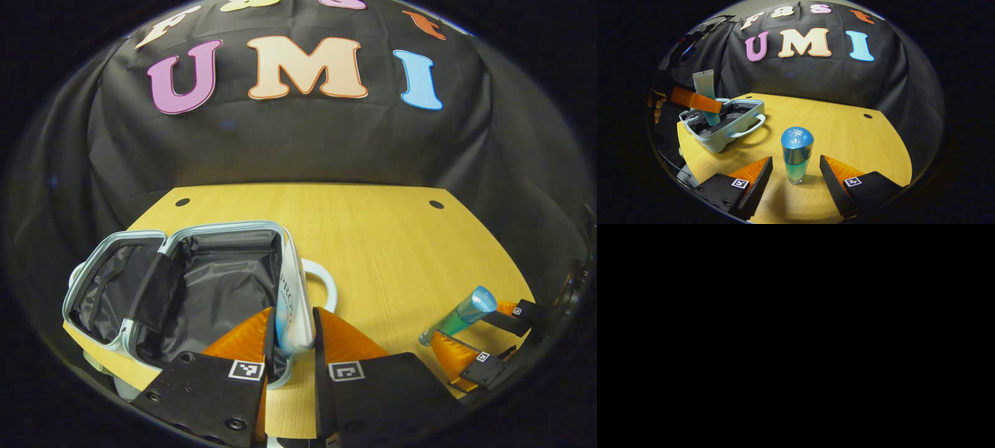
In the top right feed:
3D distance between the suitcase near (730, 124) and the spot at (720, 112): 20.8 cm
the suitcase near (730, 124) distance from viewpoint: 26.2 cm
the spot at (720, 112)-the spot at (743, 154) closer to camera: the spot at (743, 154)
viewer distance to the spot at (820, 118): 45.7 cm
